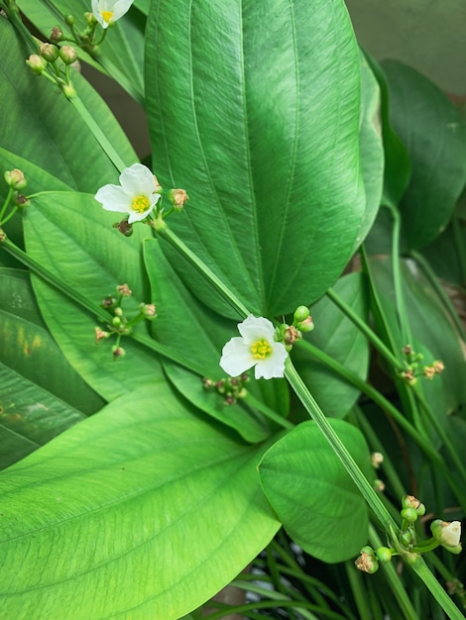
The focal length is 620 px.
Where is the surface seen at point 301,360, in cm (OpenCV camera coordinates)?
(5, 4, 43)

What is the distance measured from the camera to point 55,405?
0.39 meters

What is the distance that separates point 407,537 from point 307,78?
0.25 meters

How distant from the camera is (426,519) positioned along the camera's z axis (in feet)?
1.67

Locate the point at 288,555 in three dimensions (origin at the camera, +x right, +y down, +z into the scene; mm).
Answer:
(46, 207, 519)

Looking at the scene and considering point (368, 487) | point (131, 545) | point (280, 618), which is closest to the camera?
point (368, 487)

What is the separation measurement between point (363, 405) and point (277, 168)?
1.00 feet

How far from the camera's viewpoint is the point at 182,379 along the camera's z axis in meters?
0.40

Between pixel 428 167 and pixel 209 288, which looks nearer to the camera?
pixel 209 288

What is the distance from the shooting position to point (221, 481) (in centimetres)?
37

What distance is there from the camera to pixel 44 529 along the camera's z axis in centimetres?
29

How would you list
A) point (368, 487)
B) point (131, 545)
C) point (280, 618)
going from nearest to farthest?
1. point (368, 487)
2. point (131, 545)
3. point (280, 618)

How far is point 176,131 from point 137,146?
0.34m

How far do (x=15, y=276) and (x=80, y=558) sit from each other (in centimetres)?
17

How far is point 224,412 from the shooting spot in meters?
0.40

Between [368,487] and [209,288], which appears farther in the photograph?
[209,288]

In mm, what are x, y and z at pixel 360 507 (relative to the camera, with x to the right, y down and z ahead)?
(79, 123, 382)

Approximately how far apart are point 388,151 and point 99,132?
276 mm

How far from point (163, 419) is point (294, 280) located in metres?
0.12

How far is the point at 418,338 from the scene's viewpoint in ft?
1.79

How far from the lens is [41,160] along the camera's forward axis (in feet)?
1.29

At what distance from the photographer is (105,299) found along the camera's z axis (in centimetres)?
37

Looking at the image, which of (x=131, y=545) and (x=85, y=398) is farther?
(x=85, y=398)
